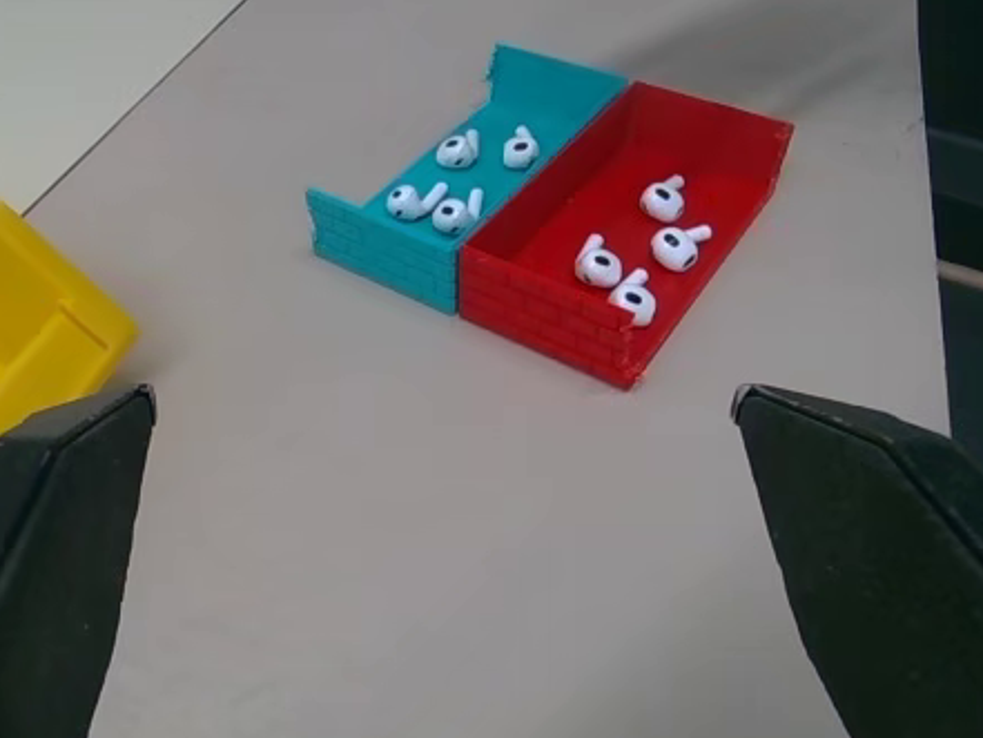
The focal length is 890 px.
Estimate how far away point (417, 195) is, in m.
0.351
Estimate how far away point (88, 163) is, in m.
0.398
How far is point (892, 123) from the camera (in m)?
0.371
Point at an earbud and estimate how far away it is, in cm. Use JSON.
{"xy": [676, 246], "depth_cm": 31.7}
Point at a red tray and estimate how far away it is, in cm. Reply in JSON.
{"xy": [656, 134], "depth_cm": 37.1}
